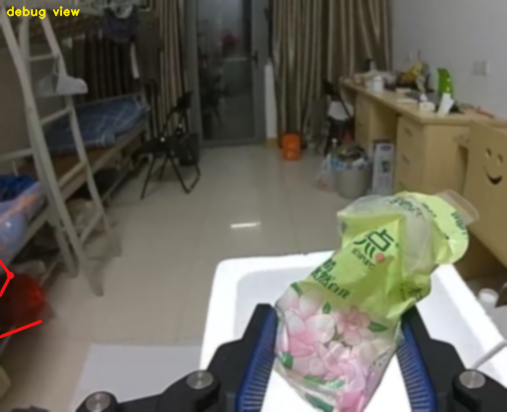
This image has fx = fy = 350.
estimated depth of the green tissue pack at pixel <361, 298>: 0.3 feet.
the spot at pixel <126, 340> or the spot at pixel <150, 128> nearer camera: The spot at pixel <126, 340>.
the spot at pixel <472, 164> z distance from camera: 3.5 feet.
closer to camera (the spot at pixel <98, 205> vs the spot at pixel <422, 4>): The spot at pixel <98, 205>.
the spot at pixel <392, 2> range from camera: 9.6 feet.
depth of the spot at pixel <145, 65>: 9.9 feet.
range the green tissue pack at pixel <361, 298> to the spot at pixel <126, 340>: 5.0 feet.
